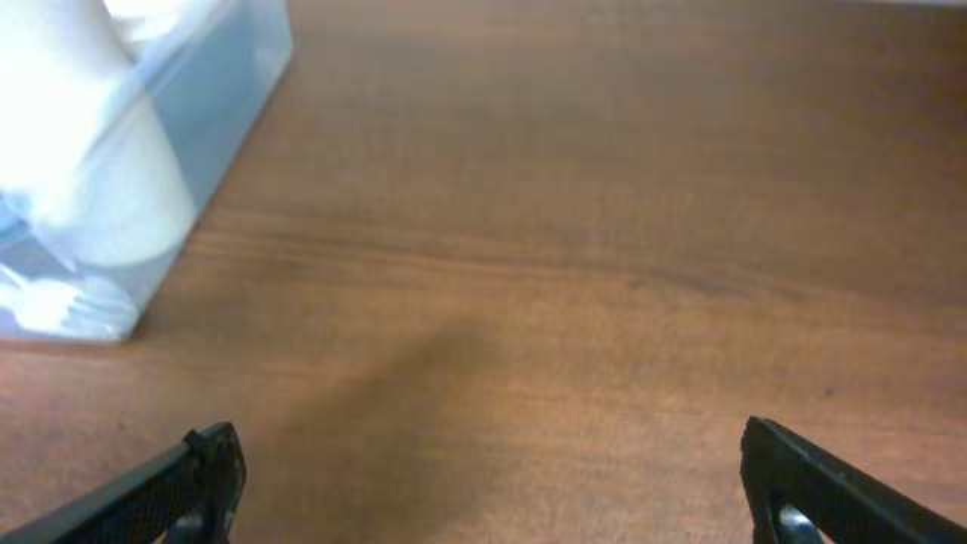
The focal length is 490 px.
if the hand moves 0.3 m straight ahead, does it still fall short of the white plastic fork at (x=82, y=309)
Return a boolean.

false

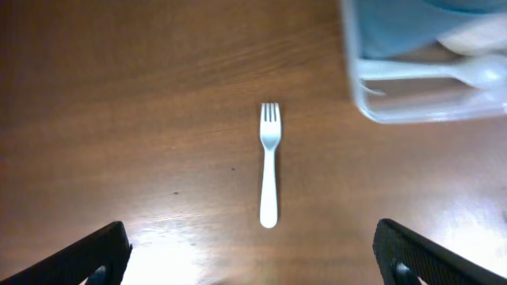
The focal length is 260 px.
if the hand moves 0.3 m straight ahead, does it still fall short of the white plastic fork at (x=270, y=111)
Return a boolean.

false

